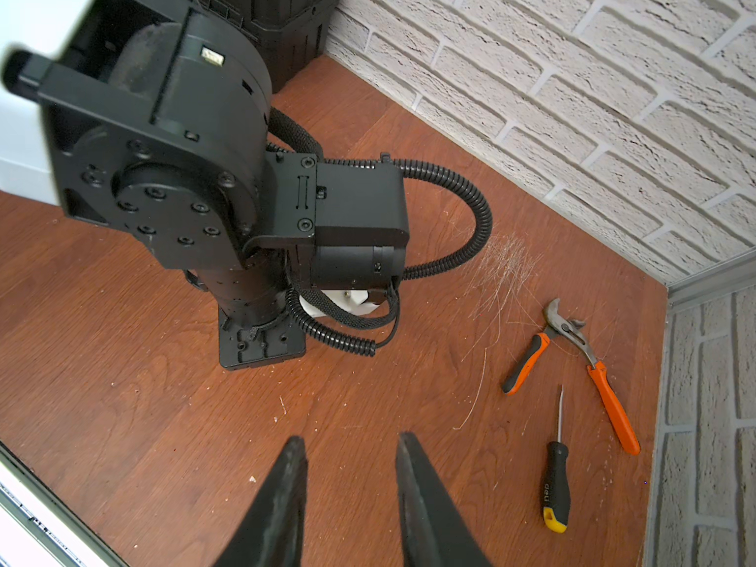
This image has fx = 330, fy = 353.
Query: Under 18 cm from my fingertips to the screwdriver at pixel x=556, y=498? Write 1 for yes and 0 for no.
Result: 0
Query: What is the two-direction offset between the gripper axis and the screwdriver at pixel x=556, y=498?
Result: right 22.6 cm / down 29.9 cm
